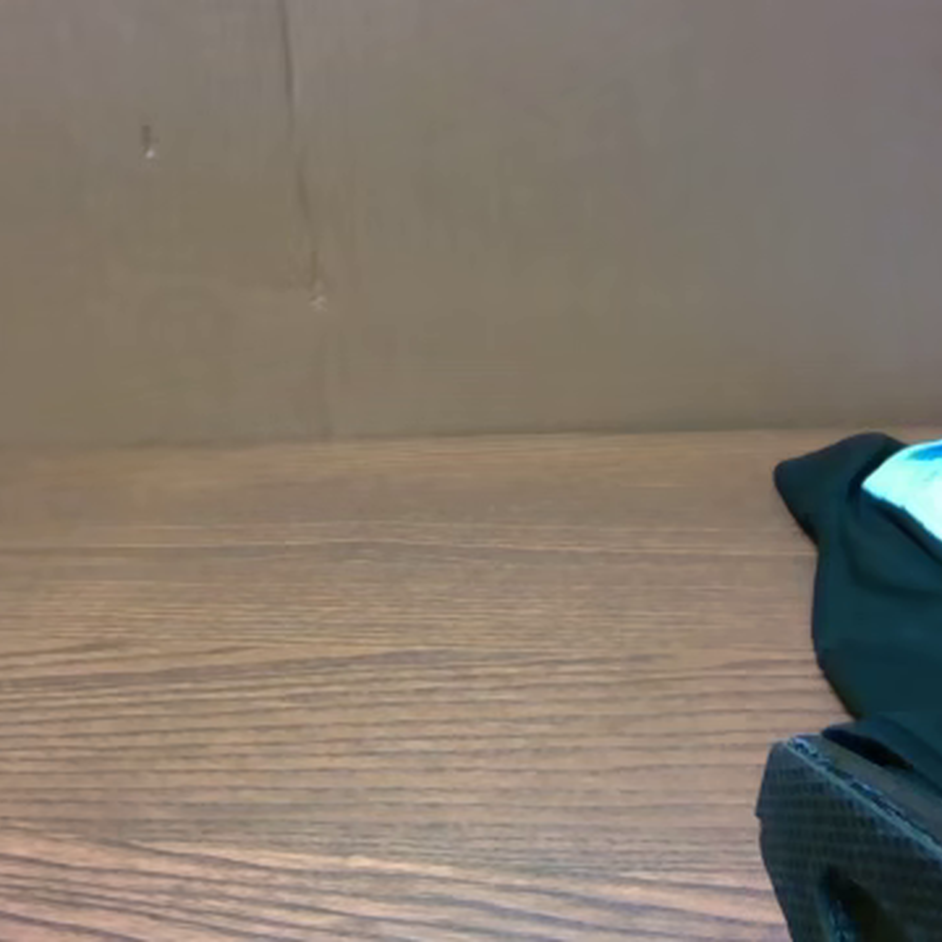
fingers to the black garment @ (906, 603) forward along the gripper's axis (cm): 25.5
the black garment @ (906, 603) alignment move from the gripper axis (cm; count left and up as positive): -24.7, -14.5
